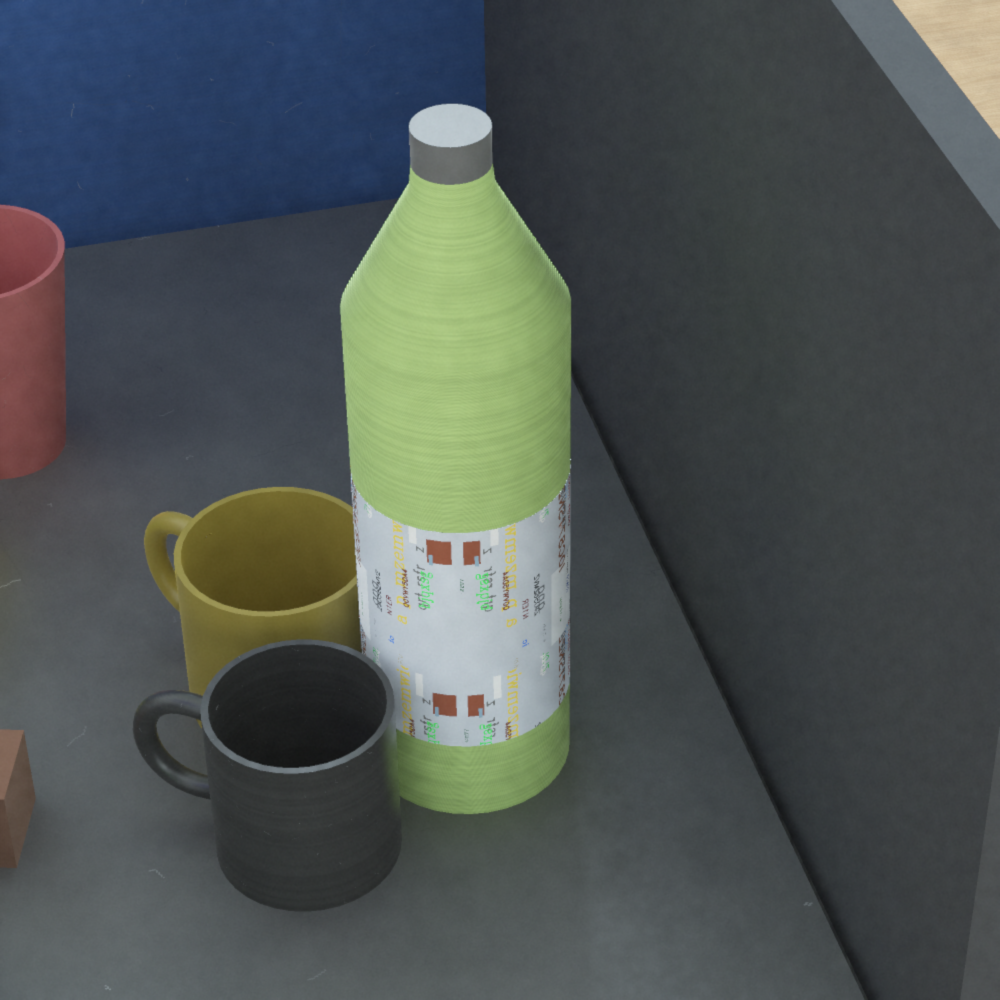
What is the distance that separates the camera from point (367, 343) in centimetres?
99.2

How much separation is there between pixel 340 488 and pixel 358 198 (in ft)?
0.875

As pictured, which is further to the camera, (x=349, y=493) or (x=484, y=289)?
(x=349, y=493)

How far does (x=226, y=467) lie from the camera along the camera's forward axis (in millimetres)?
1313

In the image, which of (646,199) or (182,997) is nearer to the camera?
(182,997)

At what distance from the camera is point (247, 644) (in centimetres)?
111.4

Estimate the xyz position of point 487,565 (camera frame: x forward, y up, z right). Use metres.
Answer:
(1.042, -0.026, -0.005)

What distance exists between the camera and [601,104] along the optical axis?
1237 millimetres

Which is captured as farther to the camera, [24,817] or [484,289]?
[24,817]

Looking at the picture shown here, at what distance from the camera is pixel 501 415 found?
3.274ft

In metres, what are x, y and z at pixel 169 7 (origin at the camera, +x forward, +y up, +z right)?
(1.405, 0.260, -0.174)

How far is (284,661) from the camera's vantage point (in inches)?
43.26

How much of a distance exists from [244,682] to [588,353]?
1.086 feet

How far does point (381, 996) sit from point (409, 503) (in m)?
0.197

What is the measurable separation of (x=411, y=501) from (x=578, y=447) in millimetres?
307

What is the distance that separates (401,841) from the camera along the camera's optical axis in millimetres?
1115

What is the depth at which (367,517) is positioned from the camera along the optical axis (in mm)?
1050

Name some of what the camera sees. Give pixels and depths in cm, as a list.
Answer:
- mug (292,812): 105.0 cm
